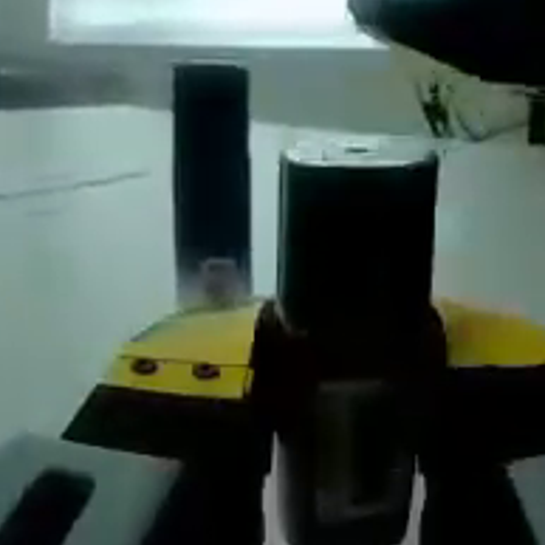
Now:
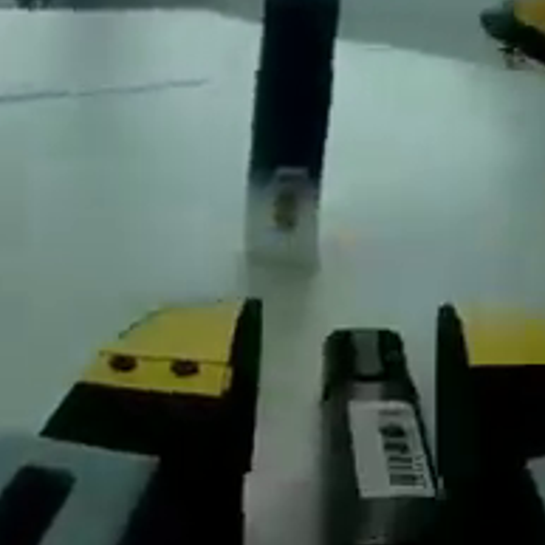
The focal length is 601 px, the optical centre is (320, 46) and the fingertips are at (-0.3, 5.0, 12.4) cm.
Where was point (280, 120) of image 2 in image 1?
[201, 203]
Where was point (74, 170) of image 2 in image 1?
[3, 269]
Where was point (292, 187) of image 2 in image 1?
[220, 277]
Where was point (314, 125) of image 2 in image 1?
[235, 206]
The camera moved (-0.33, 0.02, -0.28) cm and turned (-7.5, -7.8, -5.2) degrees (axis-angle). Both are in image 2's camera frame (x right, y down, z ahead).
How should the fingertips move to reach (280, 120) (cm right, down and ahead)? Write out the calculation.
Match in image 1: (201, 203)
Lens distortion: small
With the camera's turn undone = (201, 203) rotated by (7.5, 7.8, 5.2) degrees = (276, 112)
Shift in y = 112 - 120 = -8 px, too small to triangulate
Depth ≈ 23.3 cm
Right of the camera = (x - centre x) × depth / focal length = (280 - 320) × 23.3 / 601 = -1.6 cm
Down from the camera = (y - centre y) × depth / focal length = (120 - 46) × 23.3 / 601 = 2.9 cm
From the fingertips = (right, down, depth) - fingertips = (-1.6, 2.9, 23.3) - (-0.3, 5.0, 12.4) = (-1.3, -2.1, 10.9) cm
Between the fingers? no
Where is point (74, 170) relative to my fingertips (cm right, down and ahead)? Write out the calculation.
Match in image 1: (3, 269)
Lens distortion: too large to triangulate
Depth ≈ 32.8 cm
Right of the camera ≈ -14.5 cm
Down from the camera ≈ 7.4 cm
From the fingertips = (right, down, depth) - fingertips = (-14.5, 7.4, 32.8) - (-0.3, 5.0, 12.4) = (-14.2, 2.4, 20.4) cm
Between the fingers? no
